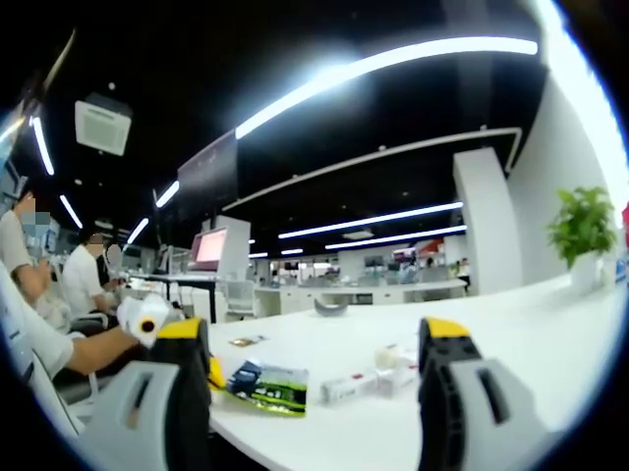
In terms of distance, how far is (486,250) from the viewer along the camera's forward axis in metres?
1.917

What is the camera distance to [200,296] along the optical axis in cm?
189.1

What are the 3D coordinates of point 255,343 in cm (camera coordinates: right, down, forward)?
(-15.2, 29.2, 47.0)

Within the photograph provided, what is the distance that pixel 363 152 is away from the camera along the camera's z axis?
310.3 cm

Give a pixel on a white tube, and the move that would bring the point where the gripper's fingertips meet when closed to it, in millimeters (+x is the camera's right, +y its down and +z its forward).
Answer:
[346, 387], offset (32, 145, 82)

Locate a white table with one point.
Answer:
(511,324)

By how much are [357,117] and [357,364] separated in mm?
2768

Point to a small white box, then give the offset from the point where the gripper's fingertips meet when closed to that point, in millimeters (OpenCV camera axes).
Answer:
(396, 379), offset (100, 141, 80)

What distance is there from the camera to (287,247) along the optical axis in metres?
5.334

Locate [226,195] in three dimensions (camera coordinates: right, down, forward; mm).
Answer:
(-374, -161, 830)

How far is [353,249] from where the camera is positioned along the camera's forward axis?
540.2 cm

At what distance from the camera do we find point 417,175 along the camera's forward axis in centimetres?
350.2

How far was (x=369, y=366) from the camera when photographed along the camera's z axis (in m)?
0.316

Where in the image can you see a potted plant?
(582, 224)

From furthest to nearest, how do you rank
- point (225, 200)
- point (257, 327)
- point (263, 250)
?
point (263, 250), point (225, 200), point (257, 327)

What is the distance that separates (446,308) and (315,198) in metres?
3.988

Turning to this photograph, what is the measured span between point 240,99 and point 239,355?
2474 mm

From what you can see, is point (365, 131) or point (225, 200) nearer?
point (225, 200)

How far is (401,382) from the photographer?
203 millimetres

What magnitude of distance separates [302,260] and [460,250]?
4.429 m
